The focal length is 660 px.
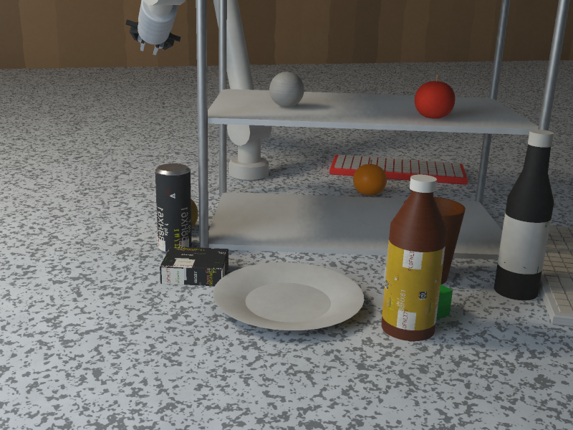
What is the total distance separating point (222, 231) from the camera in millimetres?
1107

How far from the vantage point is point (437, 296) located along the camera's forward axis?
0.798m

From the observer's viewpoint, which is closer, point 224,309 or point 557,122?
point 224,309

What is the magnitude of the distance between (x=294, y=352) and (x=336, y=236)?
0.358 metres

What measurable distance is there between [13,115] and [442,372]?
5.424ft

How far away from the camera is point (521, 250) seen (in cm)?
89.5

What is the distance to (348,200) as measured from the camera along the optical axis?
1.283 meters

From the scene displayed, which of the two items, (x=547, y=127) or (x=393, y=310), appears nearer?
(x=393, y=310)

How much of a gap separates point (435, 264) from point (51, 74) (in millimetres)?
2387

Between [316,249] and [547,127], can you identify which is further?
[316,249]

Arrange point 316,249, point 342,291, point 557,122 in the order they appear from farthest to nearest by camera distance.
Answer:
point 557,122 → point 316,249 → point 342,291

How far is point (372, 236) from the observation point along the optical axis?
1104 mm

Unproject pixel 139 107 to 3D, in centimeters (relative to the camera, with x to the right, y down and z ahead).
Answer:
(-47.7, -34.7, 214.5)

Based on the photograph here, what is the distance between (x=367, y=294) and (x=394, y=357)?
164mm

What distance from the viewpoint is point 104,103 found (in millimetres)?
2196

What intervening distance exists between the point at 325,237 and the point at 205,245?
0.199m

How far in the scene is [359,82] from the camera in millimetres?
2848

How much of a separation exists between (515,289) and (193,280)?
1.466ft

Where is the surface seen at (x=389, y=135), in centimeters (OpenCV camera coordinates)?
(29.3, -22.4, 187.2)

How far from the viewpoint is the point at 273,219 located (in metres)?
1.167

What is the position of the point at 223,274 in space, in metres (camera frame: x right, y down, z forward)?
(-0.089, 0.083, 0.930)

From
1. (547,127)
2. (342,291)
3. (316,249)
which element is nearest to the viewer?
(342,291)

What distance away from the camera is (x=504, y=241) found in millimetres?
912
